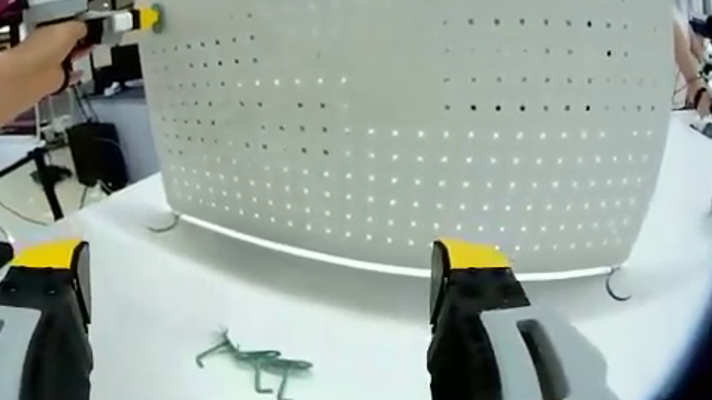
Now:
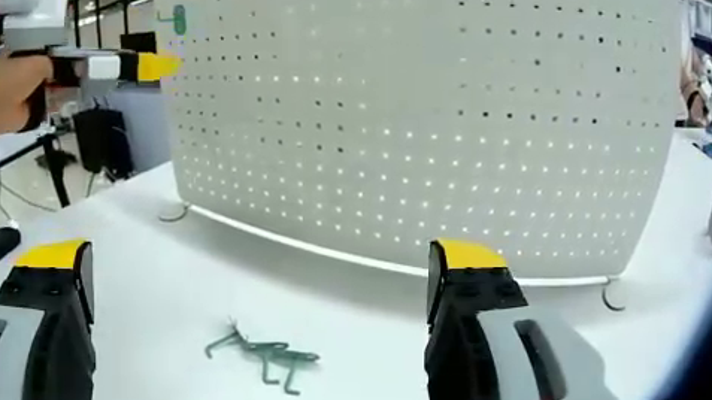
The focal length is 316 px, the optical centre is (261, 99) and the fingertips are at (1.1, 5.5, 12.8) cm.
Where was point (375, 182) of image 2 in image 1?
[363, 184]
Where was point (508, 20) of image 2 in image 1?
[496, 9]
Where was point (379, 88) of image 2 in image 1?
[365, 87]
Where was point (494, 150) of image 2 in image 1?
[485, 143]
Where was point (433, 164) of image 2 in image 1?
[422, 162]
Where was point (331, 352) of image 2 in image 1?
[324, 359]
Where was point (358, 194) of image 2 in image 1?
[347, 196]
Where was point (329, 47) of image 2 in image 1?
[313, 46]
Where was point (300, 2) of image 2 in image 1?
[285, 1]
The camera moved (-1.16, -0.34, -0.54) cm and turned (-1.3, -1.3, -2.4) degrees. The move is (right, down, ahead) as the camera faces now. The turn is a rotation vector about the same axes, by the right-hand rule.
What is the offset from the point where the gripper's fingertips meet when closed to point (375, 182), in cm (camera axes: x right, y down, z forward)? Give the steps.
Match in image 1: (363, 184)
Lens distortion: small
Without the rotation = (363, 184) rotated by (1.3, 1.3, 2.4) degrees = (367, 181)
Parallax in x = 367 − 375 = -8 px, too small to triangulate
Estimated depth ≈ 32.0 cm
Right of the camera ≈ 12.5 cm
Down from the camera ≈ 9.1 cm
Offset = (right, down, depth) − fingertips = (12.5, 9.1, 32.0) − (1.1, 5.5, 12.8) = (11.4, 3.6, 19.2) cm
Between the fingers? no
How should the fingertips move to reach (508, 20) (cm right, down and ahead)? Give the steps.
Match in image 1: (496, 9)
Lens distortion: too large to triangulate
Estimated depth ≈ 21.1 cm
Right of the camera ≈ 22.0 cm
Down from the camera ≈ -7.1 cm
Offset = (right, down, depth) − fingertips = (22.0, -7.1, 21.1) − (1.1, 5.5, 12.8) = (20.9, -12.6, 8.3) cm
Between the fingers? no
